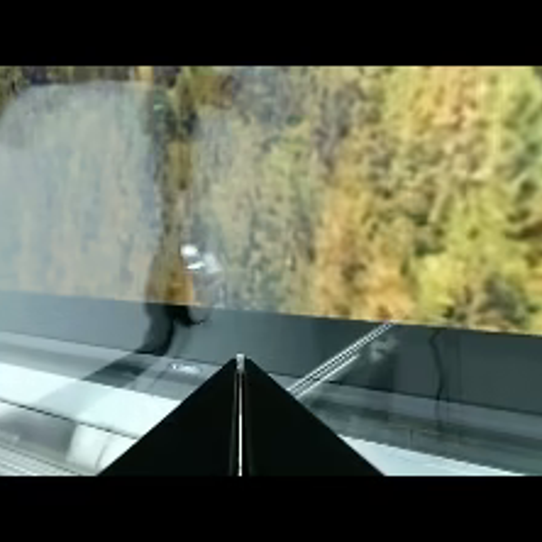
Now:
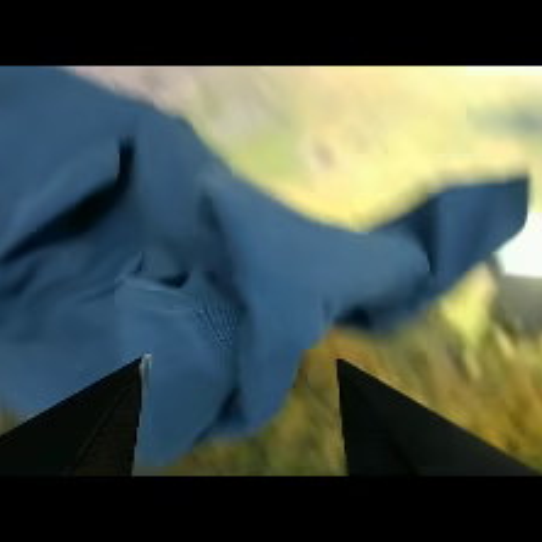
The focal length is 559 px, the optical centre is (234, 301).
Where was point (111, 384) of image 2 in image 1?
on the gripper
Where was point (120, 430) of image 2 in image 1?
on the gripper
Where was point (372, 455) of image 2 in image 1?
on the gripper
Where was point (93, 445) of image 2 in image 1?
on the gripper
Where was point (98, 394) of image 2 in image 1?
on the gripper
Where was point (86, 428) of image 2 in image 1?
on the gripper
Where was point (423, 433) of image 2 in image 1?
on the gripper
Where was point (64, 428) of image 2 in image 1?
on the gripper
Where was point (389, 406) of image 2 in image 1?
on the gripper
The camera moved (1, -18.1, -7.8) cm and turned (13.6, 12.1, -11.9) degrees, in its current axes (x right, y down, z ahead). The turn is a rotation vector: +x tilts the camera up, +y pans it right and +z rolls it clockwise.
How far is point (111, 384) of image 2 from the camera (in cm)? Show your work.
Same point in image 1: it moves with the camera, so can't triangulate
Depth by eye ≈ 17.0 cm
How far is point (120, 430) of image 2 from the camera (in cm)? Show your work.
Same point in image 1: it moves with the camera, so can't triangulate
Depth by eye ≈ 16.9 cm
